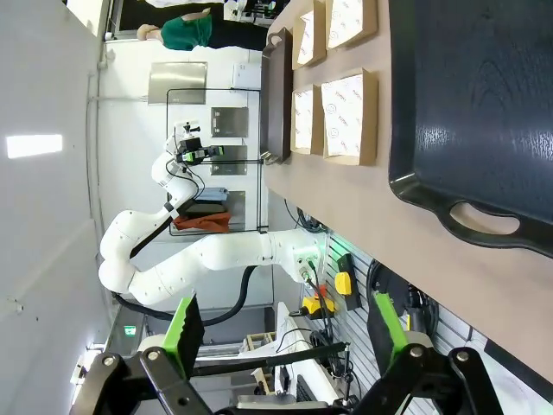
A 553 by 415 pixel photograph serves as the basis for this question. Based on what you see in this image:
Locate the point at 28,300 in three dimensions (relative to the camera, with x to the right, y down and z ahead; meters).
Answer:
(-2.044, 0.695, 1.892)

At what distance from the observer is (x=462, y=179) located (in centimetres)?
27.9

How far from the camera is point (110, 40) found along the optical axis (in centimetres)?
354.3

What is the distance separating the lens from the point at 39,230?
7.262 feet

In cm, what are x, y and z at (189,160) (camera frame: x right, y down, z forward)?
(-28.5, -17.1, 94.6)

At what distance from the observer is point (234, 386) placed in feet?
10.059

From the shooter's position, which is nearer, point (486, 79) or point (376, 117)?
point (486, 79)

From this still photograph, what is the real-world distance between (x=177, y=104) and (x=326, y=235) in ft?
12.242

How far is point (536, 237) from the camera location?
0.598 ft

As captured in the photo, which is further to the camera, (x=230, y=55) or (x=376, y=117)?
(x=230, y=55)

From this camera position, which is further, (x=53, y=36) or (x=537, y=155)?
(x=53, y=36)

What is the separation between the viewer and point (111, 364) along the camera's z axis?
0.084m

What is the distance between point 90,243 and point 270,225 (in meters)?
2.515

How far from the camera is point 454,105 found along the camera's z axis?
276mm

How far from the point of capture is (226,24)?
8.162 feet

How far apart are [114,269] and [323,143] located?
0.738 metres

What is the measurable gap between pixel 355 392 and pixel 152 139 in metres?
4.055
